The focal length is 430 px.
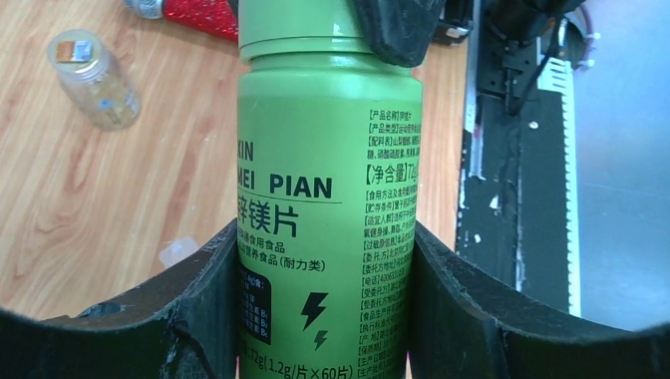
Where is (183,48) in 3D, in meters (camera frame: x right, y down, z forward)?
(-0.159, -0.148, 0.445)

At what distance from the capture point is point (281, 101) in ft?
0.311

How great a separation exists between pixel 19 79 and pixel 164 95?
0.449ft

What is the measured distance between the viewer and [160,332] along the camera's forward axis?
61mm

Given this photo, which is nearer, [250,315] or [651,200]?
[250,315]

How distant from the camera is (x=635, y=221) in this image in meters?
0.463

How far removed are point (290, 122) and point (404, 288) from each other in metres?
0.052

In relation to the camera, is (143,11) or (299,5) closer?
(299,5)

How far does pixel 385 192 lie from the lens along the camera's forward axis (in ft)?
0.330

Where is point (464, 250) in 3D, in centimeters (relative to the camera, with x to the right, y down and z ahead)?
(12.6, 6.0, 42.5)

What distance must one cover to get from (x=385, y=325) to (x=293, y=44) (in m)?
0.070

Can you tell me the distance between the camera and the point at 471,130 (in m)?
0.469

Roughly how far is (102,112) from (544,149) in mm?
446

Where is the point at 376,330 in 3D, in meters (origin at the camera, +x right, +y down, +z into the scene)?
(0.010, 0.034, 0.106)

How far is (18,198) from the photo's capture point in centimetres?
37.4

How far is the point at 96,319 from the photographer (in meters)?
0.064

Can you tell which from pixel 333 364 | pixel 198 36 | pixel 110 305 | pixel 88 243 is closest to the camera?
pixel 110 305

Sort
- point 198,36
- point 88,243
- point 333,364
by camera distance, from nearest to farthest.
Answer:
point 333,364
point 88,243
point 198,36

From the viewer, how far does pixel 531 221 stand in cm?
44.3

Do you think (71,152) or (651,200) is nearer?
(71,152)

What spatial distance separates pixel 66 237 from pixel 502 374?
40.1cm

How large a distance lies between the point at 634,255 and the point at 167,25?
548 millimetres

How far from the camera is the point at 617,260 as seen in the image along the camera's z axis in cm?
44.6
